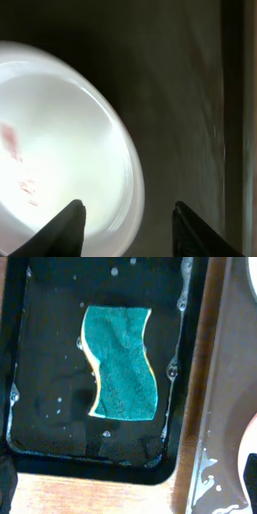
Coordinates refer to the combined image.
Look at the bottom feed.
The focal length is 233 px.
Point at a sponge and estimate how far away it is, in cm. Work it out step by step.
Position in the image: (119, 363)
Edge pixels: (114, 307), (123, 420)
Apparent size = sqrt((123 - 114)^2 + (420 - 307)^2) = 113 px
Physical size ≈ 12.5 cm
Depth = focal length * physical size / apparent size = 233 * 12.5 / 113 = 25.8 cm
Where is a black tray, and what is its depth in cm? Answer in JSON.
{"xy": [45, 425], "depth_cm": 25.8}
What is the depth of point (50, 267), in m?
0.25
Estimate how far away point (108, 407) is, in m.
0.26
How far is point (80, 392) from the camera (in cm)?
25.9
